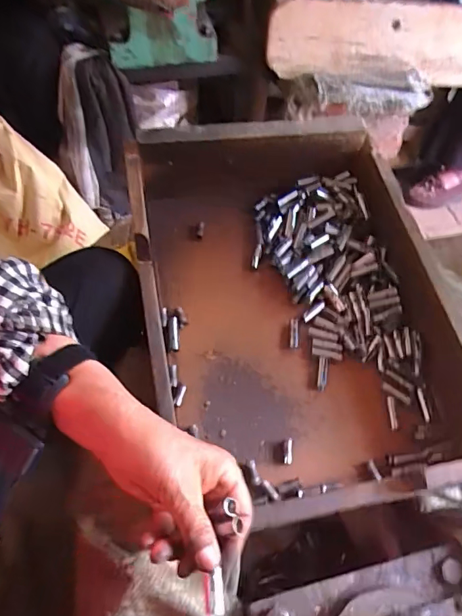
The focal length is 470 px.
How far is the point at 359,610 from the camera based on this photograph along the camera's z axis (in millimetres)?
391

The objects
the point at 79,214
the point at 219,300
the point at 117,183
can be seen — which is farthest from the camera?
the point at 117,183

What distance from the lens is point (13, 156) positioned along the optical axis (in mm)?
780

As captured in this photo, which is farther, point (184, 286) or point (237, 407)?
point (184, 286)

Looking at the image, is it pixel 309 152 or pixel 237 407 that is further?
pixel 309 152

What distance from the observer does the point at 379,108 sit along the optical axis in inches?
39.13

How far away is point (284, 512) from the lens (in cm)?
42.3

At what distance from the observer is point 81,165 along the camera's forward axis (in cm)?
105.9

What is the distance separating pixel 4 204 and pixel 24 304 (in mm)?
480

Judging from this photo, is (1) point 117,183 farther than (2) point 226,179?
Yes

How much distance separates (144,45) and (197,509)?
0.858 m

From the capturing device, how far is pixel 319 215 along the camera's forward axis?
62.8cm

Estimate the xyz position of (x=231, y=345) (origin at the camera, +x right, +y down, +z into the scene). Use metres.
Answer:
(0.001, 0.045, 0.563)

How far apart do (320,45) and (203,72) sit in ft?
0.804

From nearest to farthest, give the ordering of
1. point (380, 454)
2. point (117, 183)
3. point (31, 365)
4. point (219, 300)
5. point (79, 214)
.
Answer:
point (31, 365)
point (380, 454)
point (219, 300)
point (79, 214)
point (117, 183)

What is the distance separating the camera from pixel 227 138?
0.598 meters

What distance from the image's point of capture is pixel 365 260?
1.970 ft

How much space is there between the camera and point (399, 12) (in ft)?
2.943

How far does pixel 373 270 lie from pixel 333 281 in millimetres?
55

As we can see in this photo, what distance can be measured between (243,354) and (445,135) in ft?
3.416

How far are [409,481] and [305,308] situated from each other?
0.766ft

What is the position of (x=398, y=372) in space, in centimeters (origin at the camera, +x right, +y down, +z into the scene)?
(19.7, 7.6, 54.4)

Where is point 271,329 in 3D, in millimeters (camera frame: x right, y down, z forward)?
(49, 27, 572)
